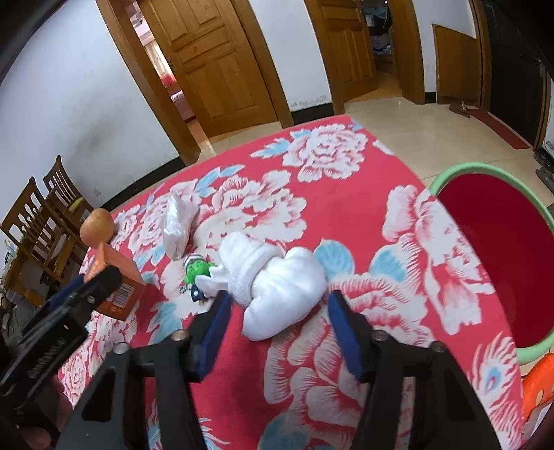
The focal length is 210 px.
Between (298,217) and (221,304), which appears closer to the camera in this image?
(221,304)

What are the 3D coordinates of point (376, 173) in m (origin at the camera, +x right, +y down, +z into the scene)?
(0.101, -0.068, 0.192)

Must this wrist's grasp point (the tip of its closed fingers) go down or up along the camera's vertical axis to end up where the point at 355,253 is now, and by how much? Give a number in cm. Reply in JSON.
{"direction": "up", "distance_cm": 2.7}

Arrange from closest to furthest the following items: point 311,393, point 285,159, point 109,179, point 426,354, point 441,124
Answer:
point 426,354 < point 311,393 < point 285,159 < point 441,124 < point 109,179

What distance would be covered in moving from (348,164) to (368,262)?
0.12 meters

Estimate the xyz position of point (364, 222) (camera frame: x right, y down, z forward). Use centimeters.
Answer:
(7.1, -1.5, 16.3)

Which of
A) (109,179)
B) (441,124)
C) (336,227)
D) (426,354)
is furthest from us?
(109,179)

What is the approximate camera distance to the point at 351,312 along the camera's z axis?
9.2 centimetres

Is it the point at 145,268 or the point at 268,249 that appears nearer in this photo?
the point at 268,249

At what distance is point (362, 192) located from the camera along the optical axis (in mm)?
182

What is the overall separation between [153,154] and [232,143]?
0.72m

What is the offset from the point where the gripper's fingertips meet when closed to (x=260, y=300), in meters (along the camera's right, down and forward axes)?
(-0.010, -0.005, -0.021)

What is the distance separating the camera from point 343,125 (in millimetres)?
271

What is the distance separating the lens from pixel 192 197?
0.27 meters

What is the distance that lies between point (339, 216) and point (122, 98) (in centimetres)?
190.5

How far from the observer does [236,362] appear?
0.12 meters

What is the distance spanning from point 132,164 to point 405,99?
8.995 ft

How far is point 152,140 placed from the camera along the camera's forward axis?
1.43 metres

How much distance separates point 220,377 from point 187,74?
7.129ft

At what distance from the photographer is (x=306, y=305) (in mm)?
114

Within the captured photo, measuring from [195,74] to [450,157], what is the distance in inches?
82.11

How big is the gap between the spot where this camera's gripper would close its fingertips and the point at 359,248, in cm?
7.1

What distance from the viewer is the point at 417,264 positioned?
0.13 metres

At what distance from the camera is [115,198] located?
5.774 ft

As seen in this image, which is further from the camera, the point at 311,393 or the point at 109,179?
the point at 109,179

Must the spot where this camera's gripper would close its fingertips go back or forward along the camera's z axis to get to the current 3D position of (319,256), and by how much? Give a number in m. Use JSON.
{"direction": "forward", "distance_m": 0.028}

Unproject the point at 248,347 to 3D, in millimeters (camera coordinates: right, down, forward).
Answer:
(-19, 72, 130)
